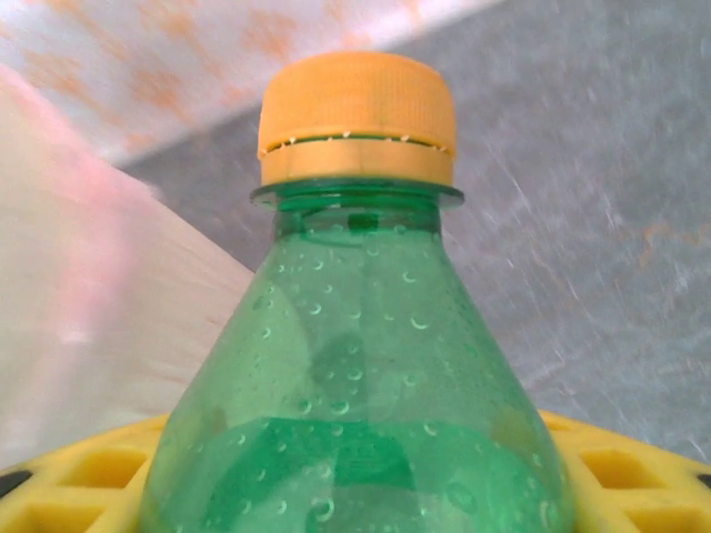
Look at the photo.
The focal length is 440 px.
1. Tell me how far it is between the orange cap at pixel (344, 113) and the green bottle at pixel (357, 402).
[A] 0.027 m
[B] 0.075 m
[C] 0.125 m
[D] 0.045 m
D
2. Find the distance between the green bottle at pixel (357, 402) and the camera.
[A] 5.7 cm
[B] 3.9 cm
A
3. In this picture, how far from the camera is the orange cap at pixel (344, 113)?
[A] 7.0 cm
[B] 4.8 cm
A
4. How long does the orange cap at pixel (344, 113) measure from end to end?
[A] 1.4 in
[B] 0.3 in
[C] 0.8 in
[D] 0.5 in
A
